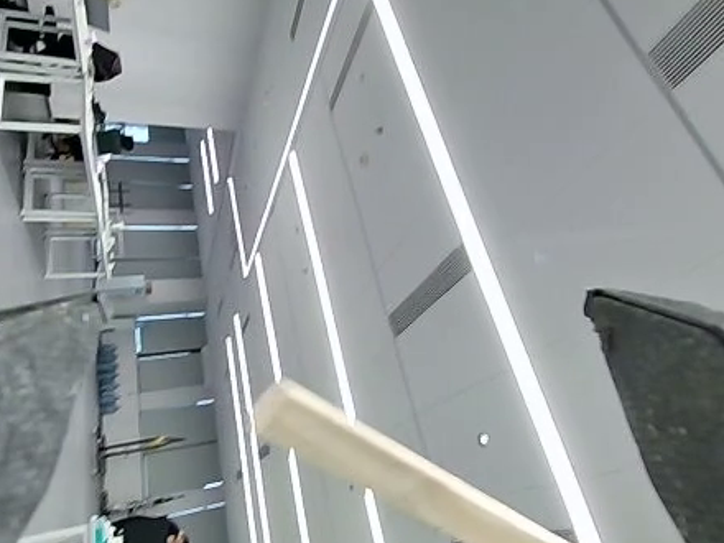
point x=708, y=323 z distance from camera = 0.2 ft
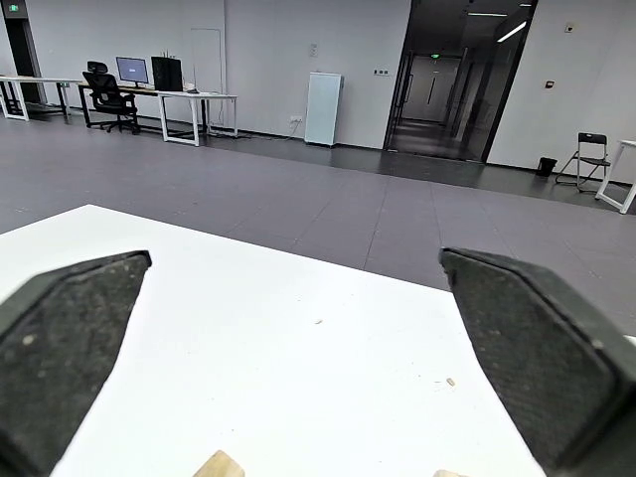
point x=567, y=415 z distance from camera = 0.2 ft
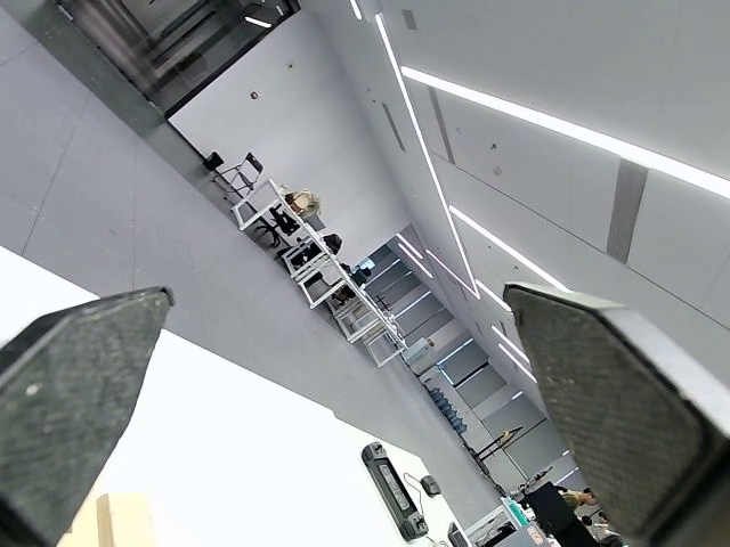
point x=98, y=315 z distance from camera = 0.2 ft
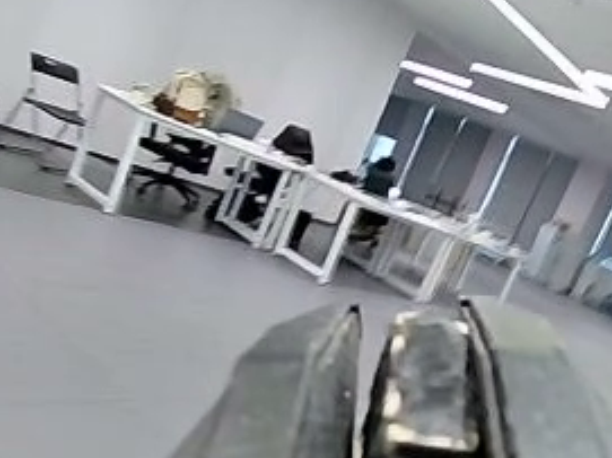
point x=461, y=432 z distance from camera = 0.2 ft
